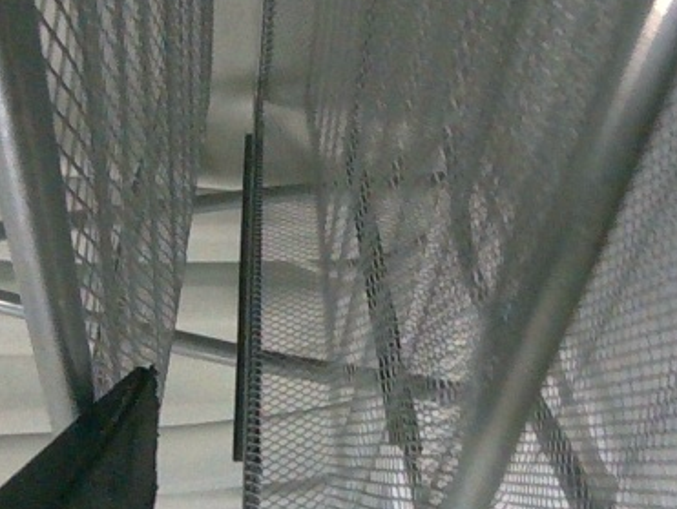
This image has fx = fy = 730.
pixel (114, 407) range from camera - 88 millimeters
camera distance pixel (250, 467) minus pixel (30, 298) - 144 millimeters
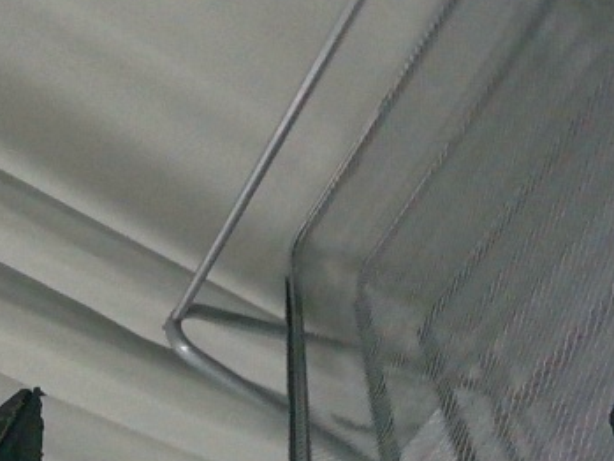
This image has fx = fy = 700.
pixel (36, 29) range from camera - 440 millimeters
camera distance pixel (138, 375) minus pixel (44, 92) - 72 millimeters
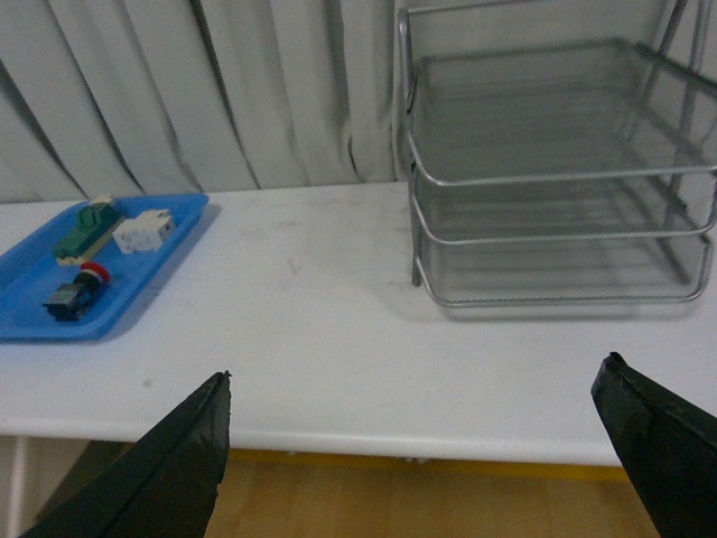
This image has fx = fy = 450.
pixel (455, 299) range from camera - 489 millimeters
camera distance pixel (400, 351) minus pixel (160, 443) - 367 millimeters
